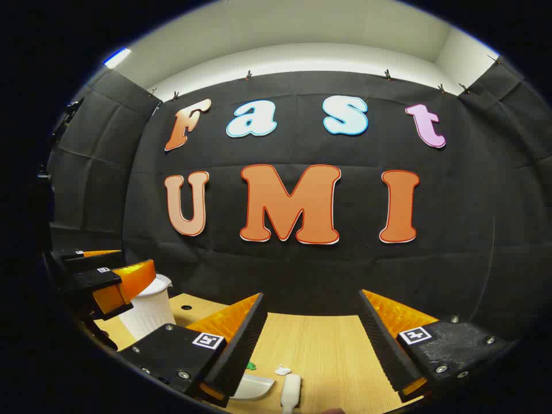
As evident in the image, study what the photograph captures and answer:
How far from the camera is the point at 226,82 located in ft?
2.17

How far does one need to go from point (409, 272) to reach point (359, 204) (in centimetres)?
33.6

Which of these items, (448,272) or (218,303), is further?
(218,303)

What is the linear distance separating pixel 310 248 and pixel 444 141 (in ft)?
2.29

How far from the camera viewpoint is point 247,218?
598 mm

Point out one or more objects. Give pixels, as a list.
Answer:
- broom (290, 392)

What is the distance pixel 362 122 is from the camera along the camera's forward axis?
51.9 cm

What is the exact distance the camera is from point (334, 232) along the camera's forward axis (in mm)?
531

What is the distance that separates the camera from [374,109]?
510mm

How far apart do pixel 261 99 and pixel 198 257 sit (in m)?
0.74

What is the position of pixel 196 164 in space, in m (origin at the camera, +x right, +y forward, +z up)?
(-0.319, 0.663, 0.190)

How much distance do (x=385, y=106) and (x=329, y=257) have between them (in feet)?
2.16

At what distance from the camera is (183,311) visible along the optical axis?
576 mm

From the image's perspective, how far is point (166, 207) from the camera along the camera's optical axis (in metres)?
0.70

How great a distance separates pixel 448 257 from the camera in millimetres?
430

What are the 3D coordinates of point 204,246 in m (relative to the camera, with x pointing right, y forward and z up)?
(-0.278, 0.660, -0.167)
